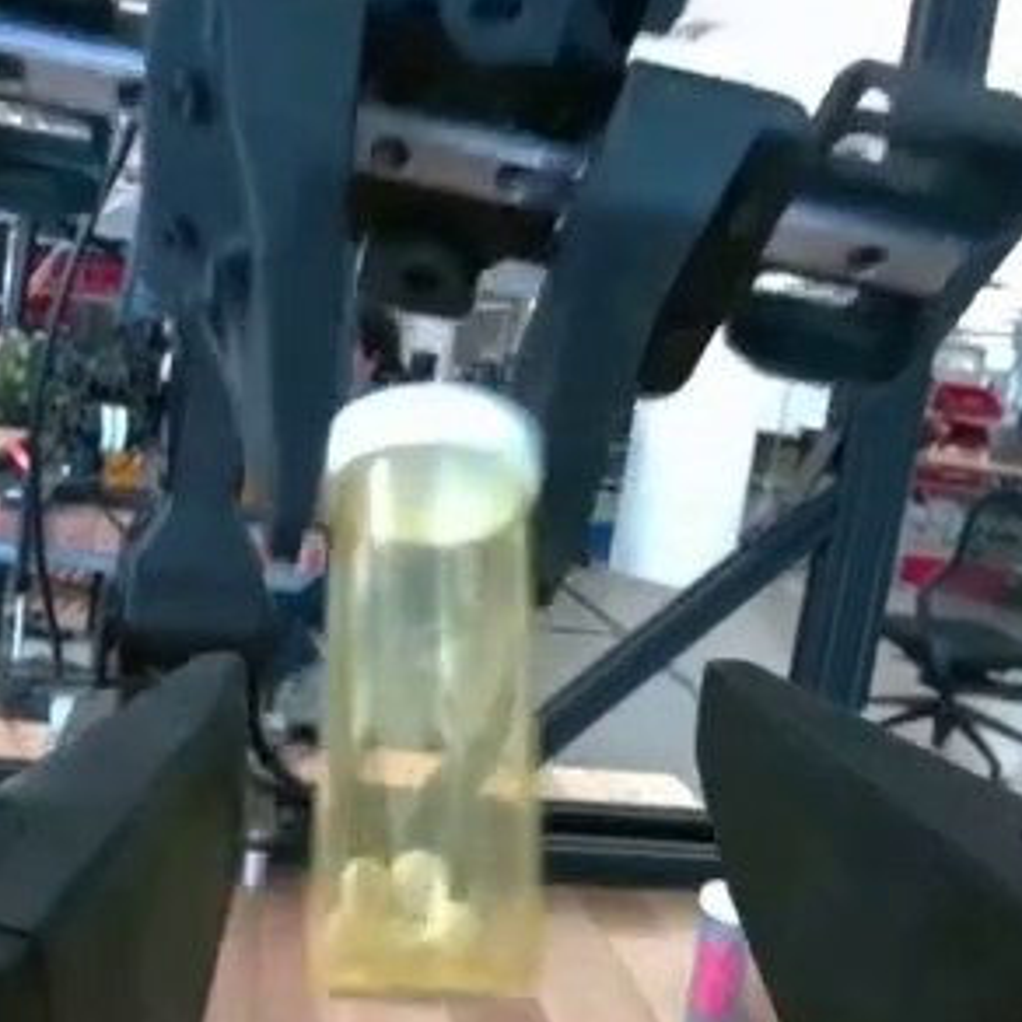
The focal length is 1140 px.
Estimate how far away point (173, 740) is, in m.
0.085
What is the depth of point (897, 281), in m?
0.190
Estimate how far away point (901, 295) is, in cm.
19.1
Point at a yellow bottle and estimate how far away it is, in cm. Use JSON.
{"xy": [428, 789], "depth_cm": 11.7}
